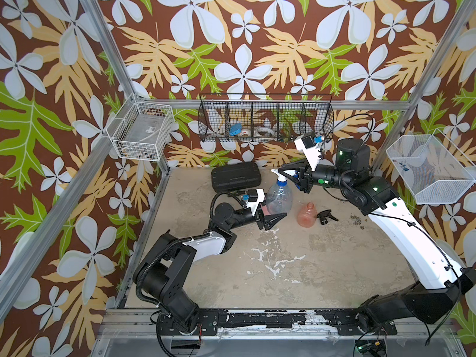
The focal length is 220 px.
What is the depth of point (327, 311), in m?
0.786
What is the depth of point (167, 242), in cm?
49.6
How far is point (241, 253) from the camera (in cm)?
92.4
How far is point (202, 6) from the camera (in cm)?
70.3
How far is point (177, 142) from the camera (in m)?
1.131
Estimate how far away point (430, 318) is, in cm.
43.5
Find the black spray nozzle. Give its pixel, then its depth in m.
(324, 215), 1.028 m
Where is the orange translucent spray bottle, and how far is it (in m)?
(306, 215), 1.021 m
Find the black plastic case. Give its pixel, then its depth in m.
(237, 177), 1.107 m
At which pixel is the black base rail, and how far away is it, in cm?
(205, 324), 74.9 cm
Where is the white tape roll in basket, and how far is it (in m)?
(261, 131), 0.996 m
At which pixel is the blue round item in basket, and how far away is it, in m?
(235, 129), 0.959 m
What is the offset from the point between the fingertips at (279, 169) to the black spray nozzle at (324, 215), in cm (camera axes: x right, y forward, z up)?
24.9, 40.1, -17.8
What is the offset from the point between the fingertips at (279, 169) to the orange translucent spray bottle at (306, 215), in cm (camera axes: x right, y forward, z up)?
16.6, 39.4, -17.9
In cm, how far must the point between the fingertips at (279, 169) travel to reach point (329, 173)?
14.5
